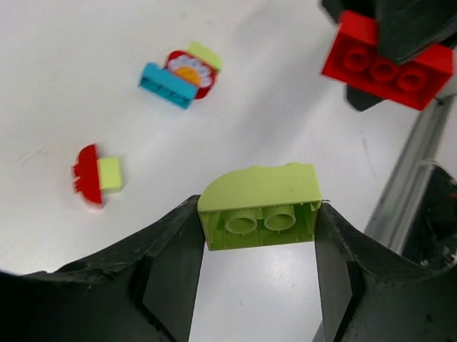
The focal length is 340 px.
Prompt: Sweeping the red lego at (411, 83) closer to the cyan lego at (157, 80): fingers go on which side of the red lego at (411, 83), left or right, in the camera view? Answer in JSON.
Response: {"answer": "right"}

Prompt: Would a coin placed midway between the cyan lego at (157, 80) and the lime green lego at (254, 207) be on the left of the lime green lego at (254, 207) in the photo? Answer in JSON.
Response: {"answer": "yes"}

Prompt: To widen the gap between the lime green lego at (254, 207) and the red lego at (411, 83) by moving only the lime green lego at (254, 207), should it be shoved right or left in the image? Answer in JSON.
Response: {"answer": "left"}

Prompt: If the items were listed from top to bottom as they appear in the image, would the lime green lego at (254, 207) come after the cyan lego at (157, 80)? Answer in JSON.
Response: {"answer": "yes"}

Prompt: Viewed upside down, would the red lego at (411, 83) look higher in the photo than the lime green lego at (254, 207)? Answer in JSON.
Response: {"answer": "no"}

